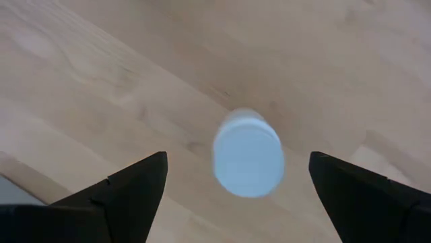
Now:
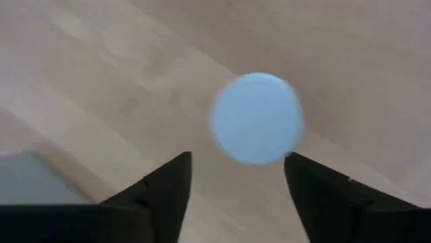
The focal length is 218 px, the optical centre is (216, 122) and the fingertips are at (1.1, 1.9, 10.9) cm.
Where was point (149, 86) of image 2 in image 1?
[119, 102]
